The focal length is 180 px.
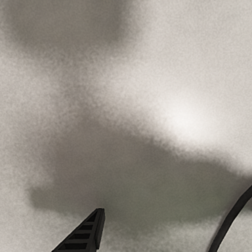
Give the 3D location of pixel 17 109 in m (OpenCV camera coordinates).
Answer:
(-0.050, -0.007, 0.085)

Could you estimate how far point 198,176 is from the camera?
0.089 m

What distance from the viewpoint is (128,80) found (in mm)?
79

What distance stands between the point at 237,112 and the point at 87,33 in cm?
7.5

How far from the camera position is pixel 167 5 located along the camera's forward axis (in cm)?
7.1

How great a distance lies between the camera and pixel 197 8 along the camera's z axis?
0.071 meters

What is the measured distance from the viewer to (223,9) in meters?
0.070

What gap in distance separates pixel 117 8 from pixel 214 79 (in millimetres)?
51

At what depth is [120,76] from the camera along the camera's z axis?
0.079 meters

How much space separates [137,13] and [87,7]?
0.80 inches

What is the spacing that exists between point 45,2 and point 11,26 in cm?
1.7

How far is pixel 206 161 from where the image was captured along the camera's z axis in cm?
8.6

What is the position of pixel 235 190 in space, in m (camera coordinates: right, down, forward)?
(0.057, 0.033, 0.090)

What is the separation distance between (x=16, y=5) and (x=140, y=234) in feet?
0.406

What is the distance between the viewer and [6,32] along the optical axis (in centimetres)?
7.7

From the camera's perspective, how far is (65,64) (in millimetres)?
79

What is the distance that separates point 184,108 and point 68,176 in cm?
6.7

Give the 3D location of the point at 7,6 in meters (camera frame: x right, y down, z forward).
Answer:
(-0.048, -0.049, 0.075)
